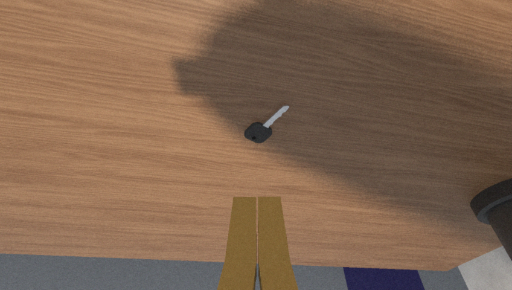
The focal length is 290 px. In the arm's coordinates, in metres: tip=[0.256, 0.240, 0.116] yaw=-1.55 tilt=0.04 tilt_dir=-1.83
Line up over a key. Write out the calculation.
Key: at (263, 128)
Spot straight below the gripper: (250, 68)
Gap right in the image: about 0.010 m
Gap up in the image: about -0.058 m
Image right, in the arm's axes = (cos(yaw), sin(yaw)) = (cos(-1.55), sin(-1.55)) = (0.021, -1.000)
Image up, in the arm's axes = (-sin(yaw), cos(yaw)) = (1.000, 0.021)
Move = gap right * image right + gap up * image up = 0.010 * (0.021, -1.000) + (-0.058) * (1.000, 0.021) = (-0.058, -0.011) m
Target = tip + move = (0.256, 0.240) + (-0.058, -0.011) = (0.198, 0.229) m
Distance to move = sqrt((-0.058)^2 + (-0.011)^2) = 0.059 m
Already lined up (within 0.02 m)? 0.059 >= 0.02, so no
